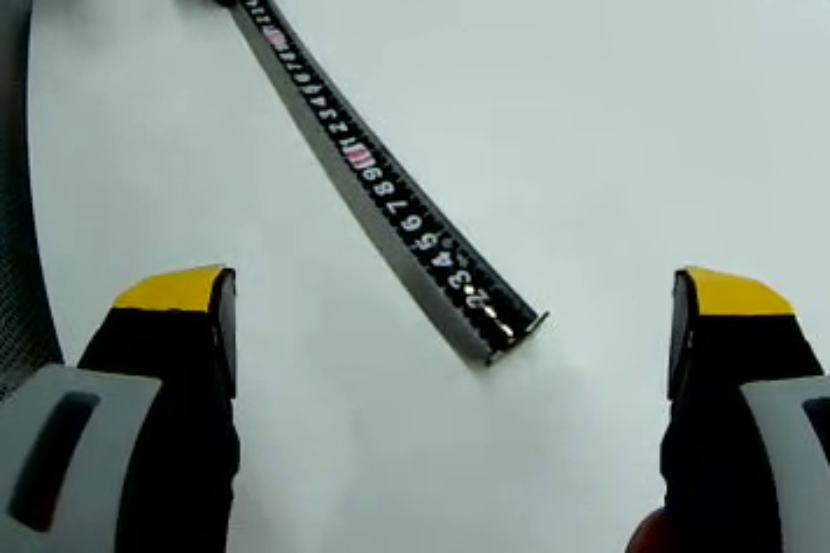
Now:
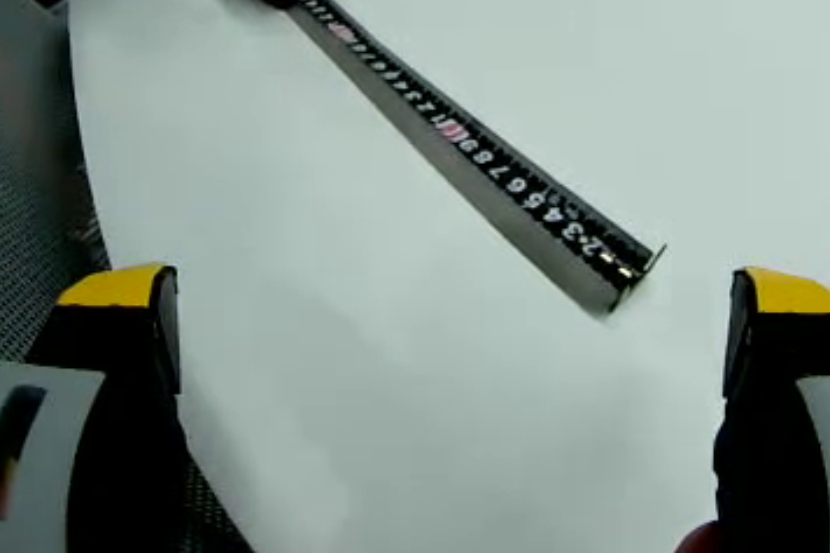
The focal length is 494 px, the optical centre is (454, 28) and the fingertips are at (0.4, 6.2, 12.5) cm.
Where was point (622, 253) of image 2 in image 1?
[505, 310]
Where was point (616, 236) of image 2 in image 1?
[503, 291]
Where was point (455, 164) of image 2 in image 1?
[357, 194]
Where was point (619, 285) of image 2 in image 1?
[494, 345]
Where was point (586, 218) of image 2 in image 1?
[475, 267]
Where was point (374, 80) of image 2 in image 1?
[294, 94]
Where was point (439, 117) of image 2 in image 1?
[349, 141]
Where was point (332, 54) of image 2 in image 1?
[262, 61]
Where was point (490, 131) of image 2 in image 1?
[395, 161]
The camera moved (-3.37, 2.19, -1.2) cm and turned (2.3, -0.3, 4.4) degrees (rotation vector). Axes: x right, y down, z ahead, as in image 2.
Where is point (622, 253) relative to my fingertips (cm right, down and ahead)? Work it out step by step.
Same point in image 1: (505, 310)
Lens distortion: too large to triangulate
Estimated depth ≈ 15.9 cm
Right of the camera ≈ 6.1 cm
Down from the camera ≈ 8.2 cm
Offset = (right, down, depth) − fingertips = (6.1, 8.2, 15.9) − (0.4, 6.2, 12.5) = (5.7, 2.0, 3.4) cm
If I closed now, would that point be between the fingertips? no
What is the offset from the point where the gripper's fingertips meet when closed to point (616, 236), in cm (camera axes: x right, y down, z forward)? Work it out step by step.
Same point in image 1: (503, 291)
Lens distortion: too large to triangulate
Estimated depth ≈ 16.5 cm
Right of the camera ≈ 6.0 cm
Down from the camera ≈ 7.7 cm
Offset = (right, down, depth) − fingertips = (6.0, 7.7, 16.5) − (0.4, 6.2, 12.5) = (5.6, 1.5, 4.0) cm
If I closed now, would that point be between the fingertips? no
